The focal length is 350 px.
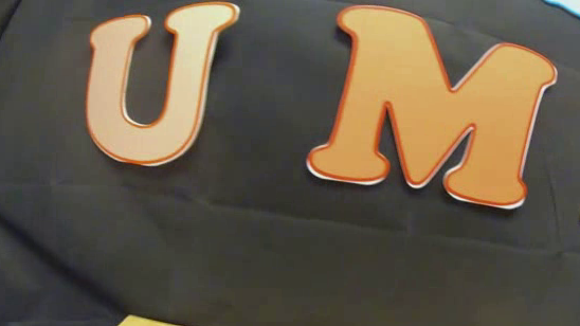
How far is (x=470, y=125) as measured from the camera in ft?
1.60

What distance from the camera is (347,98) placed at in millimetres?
504

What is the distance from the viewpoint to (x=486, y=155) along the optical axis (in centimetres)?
48.7

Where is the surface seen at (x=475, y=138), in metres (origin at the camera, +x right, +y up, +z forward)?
(0.294, 0.058, 0.485)

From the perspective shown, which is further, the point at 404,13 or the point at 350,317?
the point at 350,317

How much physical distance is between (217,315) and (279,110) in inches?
18.02

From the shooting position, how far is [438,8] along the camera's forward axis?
0.47 metres

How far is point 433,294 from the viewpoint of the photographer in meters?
0.54

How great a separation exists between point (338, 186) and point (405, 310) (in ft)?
1.00

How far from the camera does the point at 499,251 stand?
0.51 metres

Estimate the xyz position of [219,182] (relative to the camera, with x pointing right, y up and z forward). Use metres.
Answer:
(-0.117, -0.033, 0.549)

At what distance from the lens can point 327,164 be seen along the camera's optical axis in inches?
20.52

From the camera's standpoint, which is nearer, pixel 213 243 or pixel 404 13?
pixel 404 13

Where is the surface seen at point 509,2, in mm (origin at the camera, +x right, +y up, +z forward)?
(362, 367, 456)

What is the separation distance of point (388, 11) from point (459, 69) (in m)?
0.16

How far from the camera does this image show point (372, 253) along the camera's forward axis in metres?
0.54

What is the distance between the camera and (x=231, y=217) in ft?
1.83

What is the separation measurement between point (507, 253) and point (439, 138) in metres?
0.29

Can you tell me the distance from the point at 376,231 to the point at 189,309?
0.42 m

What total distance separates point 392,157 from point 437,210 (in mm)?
129
